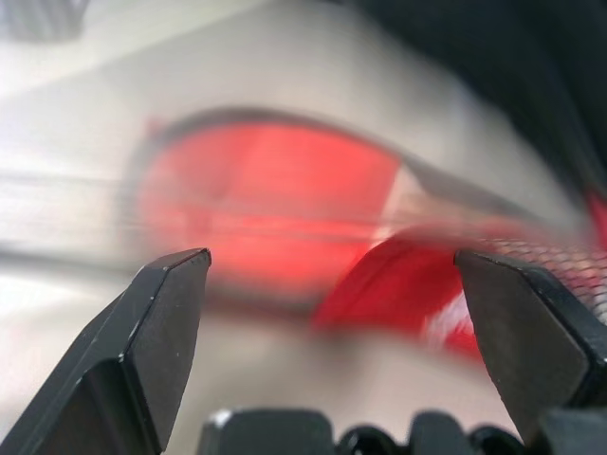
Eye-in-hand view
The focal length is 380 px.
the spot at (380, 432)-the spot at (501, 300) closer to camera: The spot at (380, 432).
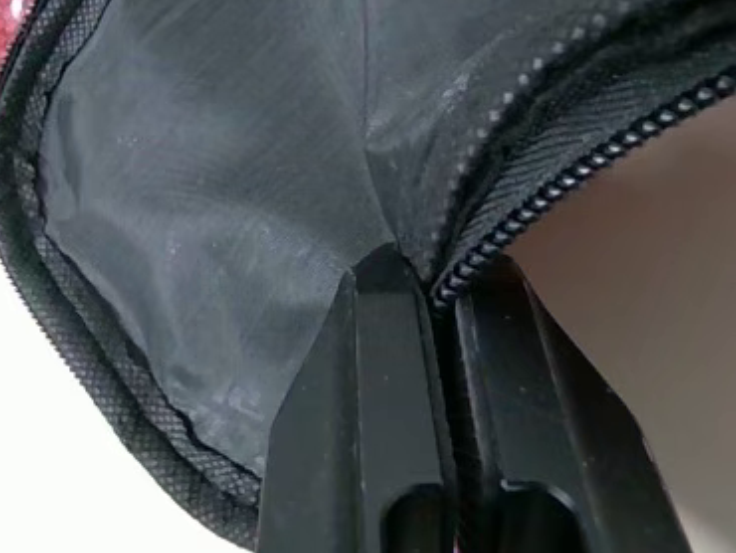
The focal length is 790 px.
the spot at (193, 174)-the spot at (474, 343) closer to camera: The spot at (474, 343).
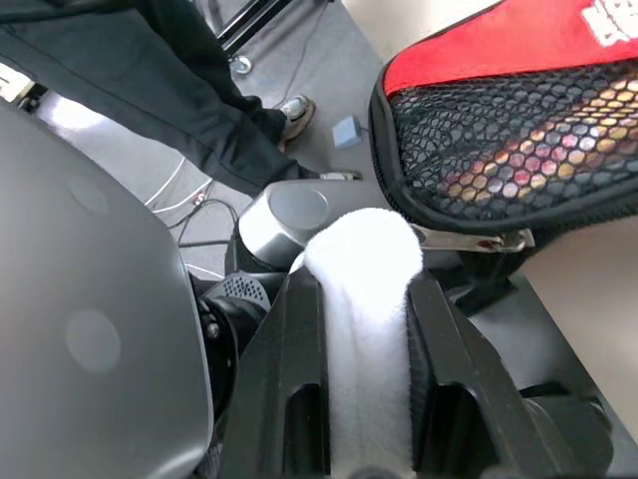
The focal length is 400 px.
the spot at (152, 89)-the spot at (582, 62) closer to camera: The spot at (582, 62).
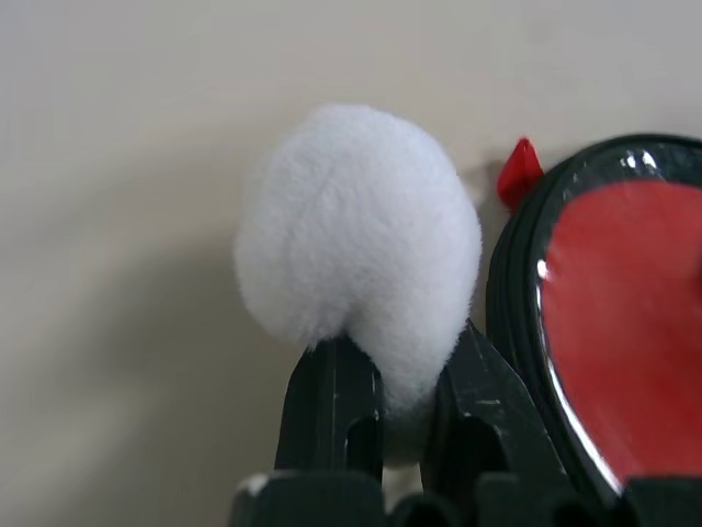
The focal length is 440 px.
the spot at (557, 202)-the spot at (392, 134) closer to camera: The spot at (392, 134).
